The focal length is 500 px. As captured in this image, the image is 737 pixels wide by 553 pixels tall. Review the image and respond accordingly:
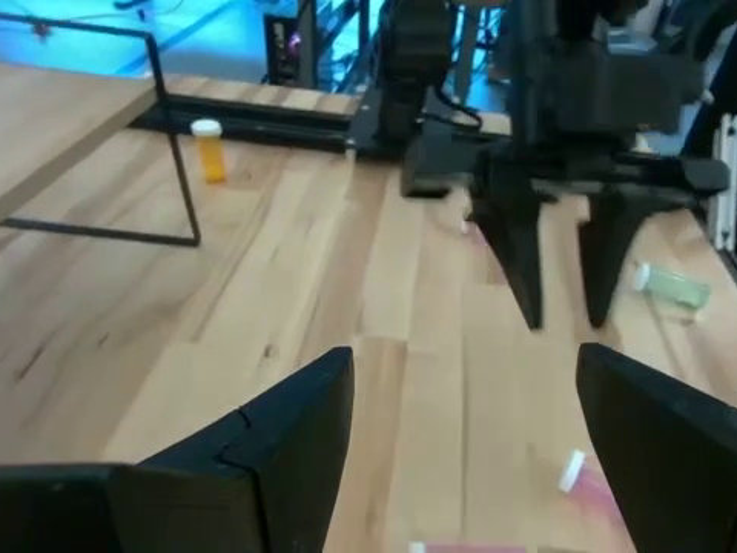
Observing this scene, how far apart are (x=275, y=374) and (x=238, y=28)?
3785 millimetres

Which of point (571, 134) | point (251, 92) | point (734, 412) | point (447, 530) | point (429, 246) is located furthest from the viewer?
point (251, 92)

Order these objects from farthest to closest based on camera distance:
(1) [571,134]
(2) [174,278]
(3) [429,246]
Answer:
(3) [429,246] → (2) [174,278] → (1) [571,134]

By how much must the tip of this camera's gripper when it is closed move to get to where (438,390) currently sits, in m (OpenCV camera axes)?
(0.029, 0.062, 0.246)

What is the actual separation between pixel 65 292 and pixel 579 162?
1.297 feet

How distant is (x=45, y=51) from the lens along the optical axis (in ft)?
10.347

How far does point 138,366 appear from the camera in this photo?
365 mm

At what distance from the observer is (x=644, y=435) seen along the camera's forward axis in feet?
0.246

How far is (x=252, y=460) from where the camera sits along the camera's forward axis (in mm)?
62

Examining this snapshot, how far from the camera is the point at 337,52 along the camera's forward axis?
2.666 meters

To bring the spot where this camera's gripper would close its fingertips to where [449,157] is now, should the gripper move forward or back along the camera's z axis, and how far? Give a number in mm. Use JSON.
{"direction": "forward", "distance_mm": 133}

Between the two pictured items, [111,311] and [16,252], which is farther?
[16,252]

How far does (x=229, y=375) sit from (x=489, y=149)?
0.236 meters

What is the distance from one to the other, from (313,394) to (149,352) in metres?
0.330

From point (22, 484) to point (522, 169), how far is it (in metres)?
0.244

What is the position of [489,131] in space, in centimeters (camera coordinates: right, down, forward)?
(16.6, -19.9, 66.9)

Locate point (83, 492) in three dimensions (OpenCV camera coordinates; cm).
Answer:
(-2.1, 1.6, 3.8)

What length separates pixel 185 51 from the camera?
10.361 ft

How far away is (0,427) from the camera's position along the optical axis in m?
0.326

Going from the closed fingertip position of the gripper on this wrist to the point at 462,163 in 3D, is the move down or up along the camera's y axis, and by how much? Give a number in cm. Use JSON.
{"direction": "up", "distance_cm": 7.5}

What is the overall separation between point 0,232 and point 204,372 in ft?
0.866

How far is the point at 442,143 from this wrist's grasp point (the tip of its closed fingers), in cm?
16.1

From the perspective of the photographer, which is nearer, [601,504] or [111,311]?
[601,504]

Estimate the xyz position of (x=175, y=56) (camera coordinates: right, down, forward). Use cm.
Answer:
(-114.3, -131.9, 310.3)

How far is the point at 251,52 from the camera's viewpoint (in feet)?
10.504

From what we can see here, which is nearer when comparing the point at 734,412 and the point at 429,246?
the point at 734,412

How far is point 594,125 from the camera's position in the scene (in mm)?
210
